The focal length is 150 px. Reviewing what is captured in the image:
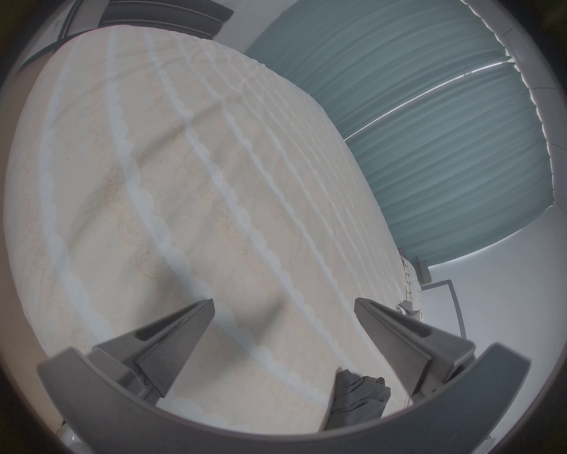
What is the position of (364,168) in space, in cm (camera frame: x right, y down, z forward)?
(79.2, -56.4, 132.4)

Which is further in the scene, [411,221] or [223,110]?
[411,221]

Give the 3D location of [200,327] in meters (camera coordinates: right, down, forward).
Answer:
(-0.050, 0.061, 0.076)

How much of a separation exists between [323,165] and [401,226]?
1508mm

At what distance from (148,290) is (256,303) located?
9.1 cm

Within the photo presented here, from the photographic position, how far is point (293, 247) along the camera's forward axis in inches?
7.71

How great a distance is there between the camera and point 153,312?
2.99 inches

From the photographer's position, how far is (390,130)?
3.410 ft

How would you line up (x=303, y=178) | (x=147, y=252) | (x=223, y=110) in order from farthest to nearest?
(x=303, y=178) > (x=223, y=110) > (x=147, y=252)

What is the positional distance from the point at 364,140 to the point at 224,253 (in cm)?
157.4

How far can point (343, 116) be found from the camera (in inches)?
46.55

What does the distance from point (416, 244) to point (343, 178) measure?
62.00 inches

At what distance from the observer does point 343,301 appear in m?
0.239

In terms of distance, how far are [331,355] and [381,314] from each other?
18.3 centimetres

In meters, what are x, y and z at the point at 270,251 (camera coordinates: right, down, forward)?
(-0.014, 0.027, 0.168)

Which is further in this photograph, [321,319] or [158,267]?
[321,319]

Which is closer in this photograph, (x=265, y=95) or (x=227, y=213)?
(x=227, y=213)

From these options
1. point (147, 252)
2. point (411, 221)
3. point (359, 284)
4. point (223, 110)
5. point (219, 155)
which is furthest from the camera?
point (411, 221)

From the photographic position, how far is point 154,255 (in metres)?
0.090

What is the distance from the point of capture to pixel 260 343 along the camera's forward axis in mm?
121

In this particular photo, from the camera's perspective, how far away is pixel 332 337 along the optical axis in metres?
0.192

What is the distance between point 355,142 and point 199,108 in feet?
4.923

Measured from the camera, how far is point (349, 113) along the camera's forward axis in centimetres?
114.3
